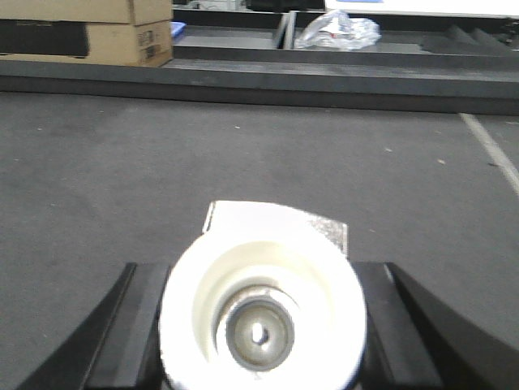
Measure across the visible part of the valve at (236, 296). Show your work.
Actual size ≈ 4.5 cm
Edges: (163, 296), (362, 296)
Apparent size = 362 − 163 = 199 px
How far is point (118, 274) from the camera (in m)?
0.540
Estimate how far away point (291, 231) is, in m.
0.107
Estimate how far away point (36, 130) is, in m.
0.867
